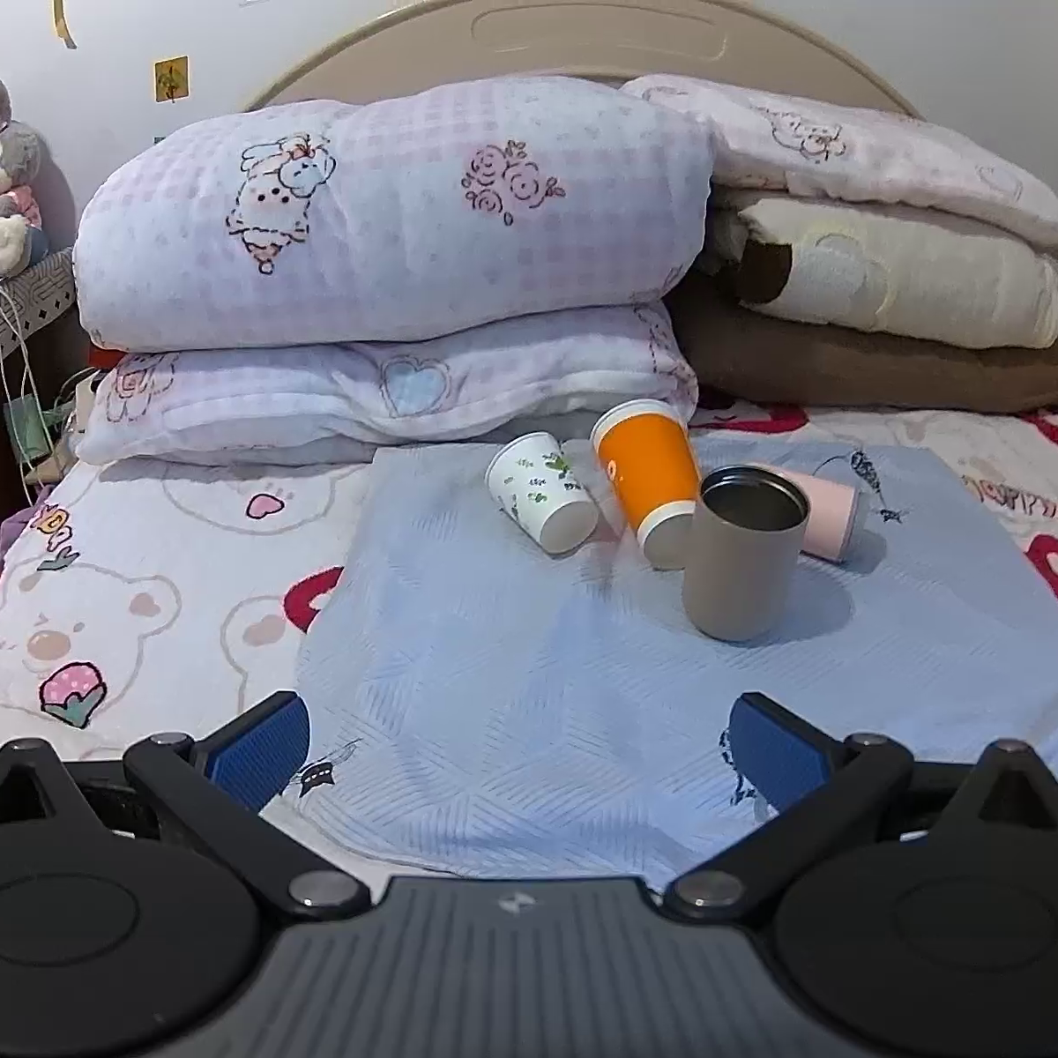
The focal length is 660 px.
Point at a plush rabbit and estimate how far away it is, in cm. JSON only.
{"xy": [11, 228], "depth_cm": 83.2}
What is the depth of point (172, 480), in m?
0.64
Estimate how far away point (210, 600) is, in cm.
51.4
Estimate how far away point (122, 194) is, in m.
0.50
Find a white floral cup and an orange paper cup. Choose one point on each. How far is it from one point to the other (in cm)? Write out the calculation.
White floral cup: at (531, 479), depth ≈ 51.4 cm
Orange paper cup: at (638, 439), depth ≈ 53.2 cm
Offset in the image plane ≈ 9.6 cm
Depth offset = 53.2 − 51.4 = 1.8 cm
Total distance = √(offset in the image plane² + depth offset²) = √(9.6² + 1.8²) = 9.8 cm
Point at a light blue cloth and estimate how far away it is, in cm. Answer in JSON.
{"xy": [516, 710], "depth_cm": 40.8}
